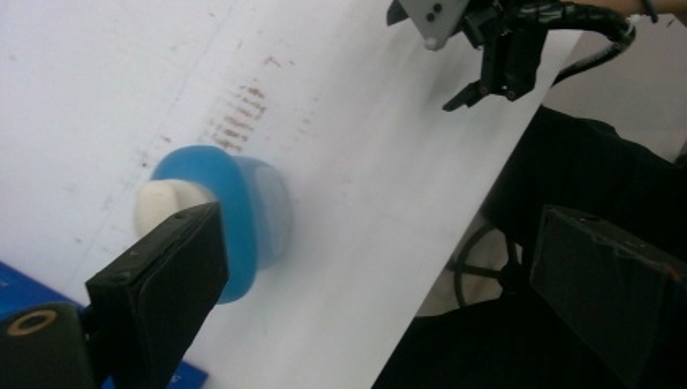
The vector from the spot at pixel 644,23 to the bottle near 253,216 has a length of 1326 mm.
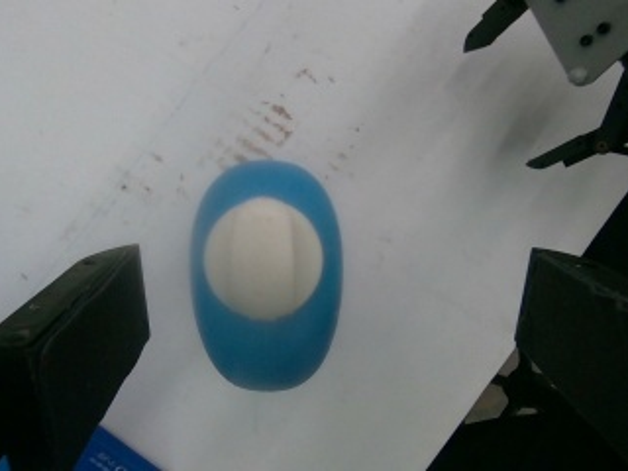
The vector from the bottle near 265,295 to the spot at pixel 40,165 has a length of 259 mm.
